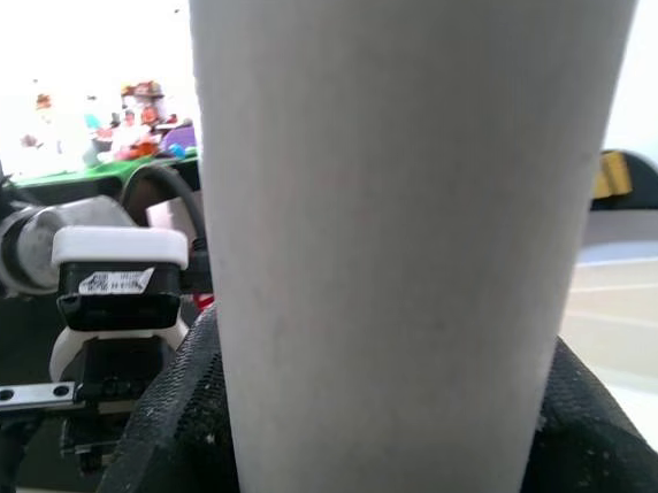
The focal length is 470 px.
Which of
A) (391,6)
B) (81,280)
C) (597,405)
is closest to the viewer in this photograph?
(391,6)

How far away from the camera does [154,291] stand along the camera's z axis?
0.543 ft

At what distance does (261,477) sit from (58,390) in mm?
165

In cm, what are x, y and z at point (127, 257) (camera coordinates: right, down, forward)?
(-7.3, 0.4, 16.6)

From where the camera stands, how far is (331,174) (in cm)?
4.8

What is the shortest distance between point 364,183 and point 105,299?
0.472 feet

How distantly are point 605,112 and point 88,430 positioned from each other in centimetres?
21.2

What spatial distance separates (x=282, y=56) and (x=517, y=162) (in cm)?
2.6

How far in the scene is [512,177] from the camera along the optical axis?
0.161 feet

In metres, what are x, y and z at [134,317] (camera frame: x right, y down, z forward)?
(-0.075, 0.028, 0.179)

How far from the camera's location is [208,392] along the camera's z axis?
6.1cm

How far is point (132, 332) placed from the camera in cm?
19.1

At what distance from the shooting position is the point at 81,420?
0.188 m

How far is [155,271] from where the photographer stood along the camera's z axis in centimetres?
16.8

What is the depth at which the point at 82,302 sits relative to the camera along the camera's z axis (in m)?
0.163

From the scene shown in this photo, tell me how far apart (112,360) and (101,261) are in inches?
1.93

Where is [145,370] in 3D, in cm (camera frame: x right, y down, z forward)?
(-7.6, 5.1, 19.2)

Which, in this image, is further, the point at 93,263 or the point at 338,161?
the point at 93,263

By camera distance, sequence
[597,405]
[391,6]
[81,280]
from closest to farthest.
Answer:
1. [391,6]
2. [597,405]
3. [81,280]

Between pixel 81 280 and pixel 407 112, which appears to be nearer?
pixel 407 112

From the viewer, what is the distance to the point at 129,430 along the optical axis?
0.191 ft

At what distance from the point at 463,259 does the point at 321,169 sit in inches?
0.72
